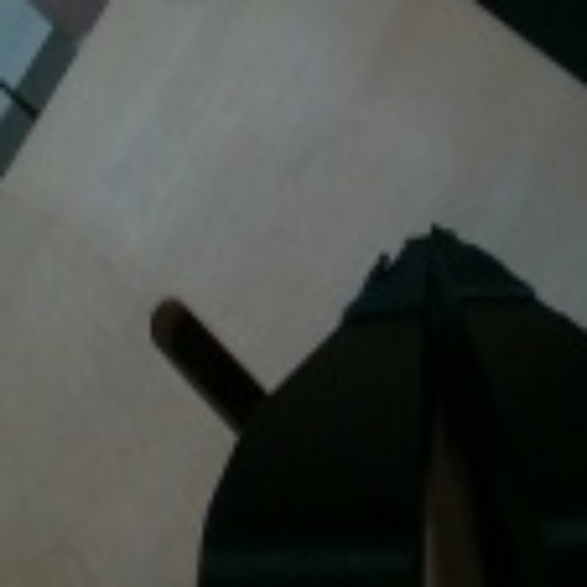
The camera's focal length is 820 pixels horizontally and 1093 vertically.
how far away is point [251, 215] from the camera in this shot
A rough figure will do. Use a full sentence.
The distance from the camera to point [251, 215] is 15 cm.
What's the depth of point [283, 116] in this frame? A rough figure will do. Use a full sentence.
The z-distance from the camera to point [283, 116] is 16 cm.
I want to know how far point [18, 407] is from the camera. A rough figure will do. Use a full sentence.
Measured from the camera, point [18, 407] is 17 cm away.
